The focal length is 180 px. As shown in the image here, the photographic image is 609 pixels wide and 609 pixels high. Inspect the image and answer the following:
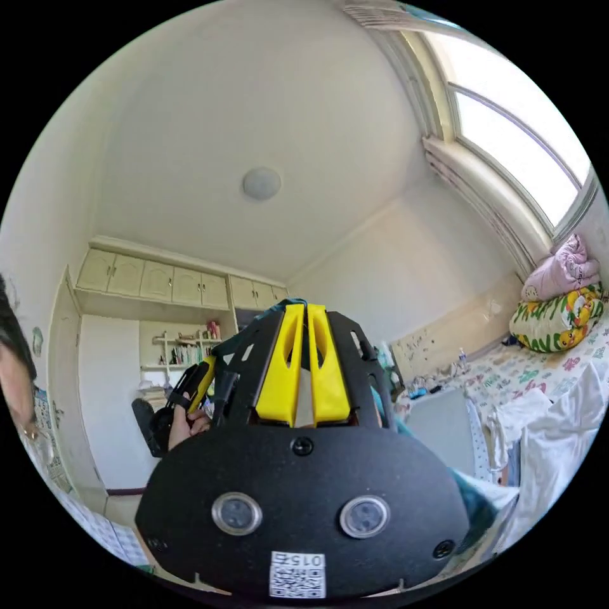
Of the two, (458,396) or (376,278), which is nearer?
(458,396)

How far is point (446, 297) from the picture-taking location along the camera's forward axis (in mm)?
2369

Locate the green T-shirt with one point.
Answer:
(472, 504)

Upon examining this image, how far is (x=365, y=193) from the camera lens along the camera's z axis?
9.098ft

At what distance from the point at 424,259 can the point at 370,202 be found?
57.78 inches

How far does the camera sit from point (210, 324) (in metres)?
3.389

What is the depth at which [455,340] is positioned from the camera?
2.165 meters

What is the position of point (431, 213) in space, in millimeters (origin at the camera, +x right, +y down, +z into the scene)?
(2314, -1785, 2578)

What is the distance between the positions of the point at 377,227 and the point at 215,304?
3.504m

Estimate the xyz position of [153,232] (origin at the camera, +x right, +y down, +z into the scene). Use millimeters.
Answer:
(-2475, -1251, 2122)

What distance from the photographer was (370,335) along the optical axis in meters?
3.099

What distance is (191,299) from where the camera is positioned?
2.777 m

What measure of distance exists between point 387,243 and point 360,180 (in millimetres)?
1268

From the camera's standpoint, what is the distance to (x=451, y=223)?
2.343m

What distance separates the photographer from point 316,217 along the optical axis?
3056 millimetres

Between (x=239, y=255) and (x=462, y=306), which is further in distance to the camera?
(x=239, y=255)

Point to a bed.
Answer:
[539, 374]

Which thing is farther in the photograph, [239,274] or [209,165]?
[239,274]

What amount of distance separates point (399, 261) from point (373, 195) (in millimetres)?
1350

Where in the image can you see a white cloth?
(558,438)
